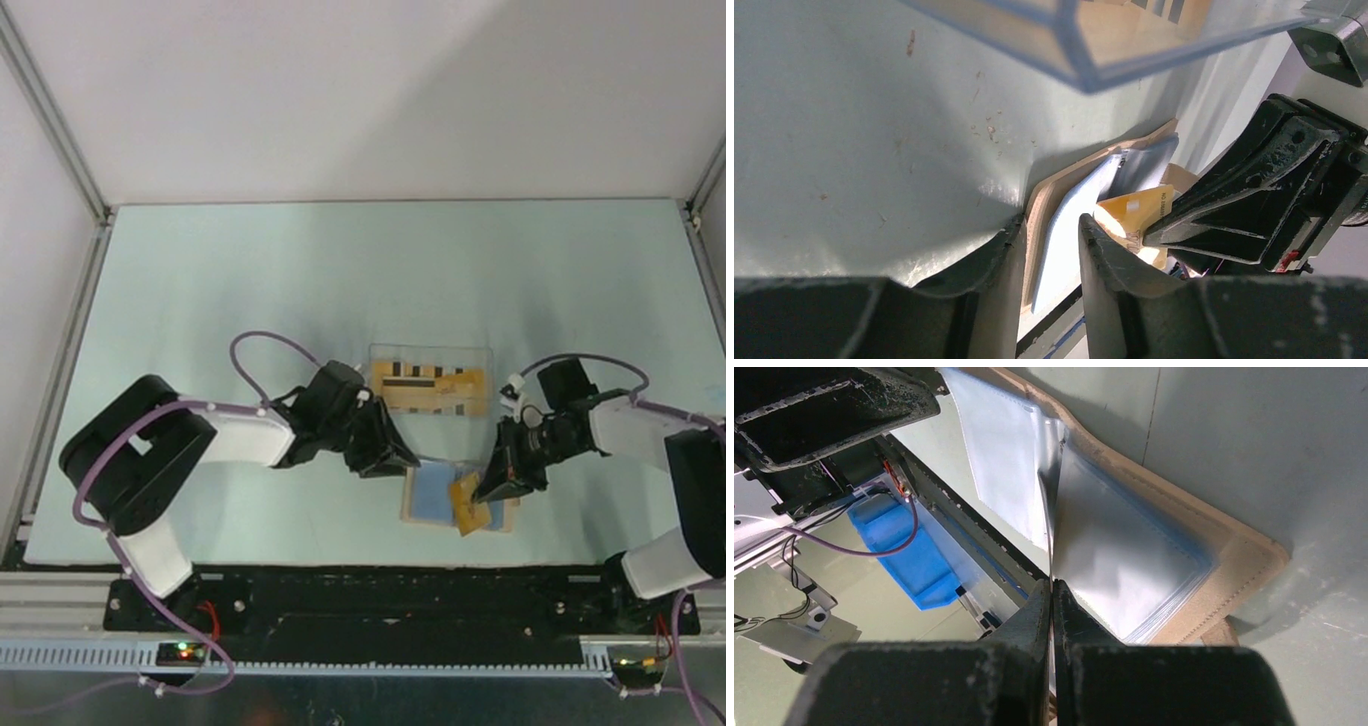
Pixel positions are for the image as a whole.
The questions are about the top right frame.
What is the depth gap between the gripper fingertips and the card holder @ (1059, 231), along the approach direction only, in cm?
approx. 1.2 cm
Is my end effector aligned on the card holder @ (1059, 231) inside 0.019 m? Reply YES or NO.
NO
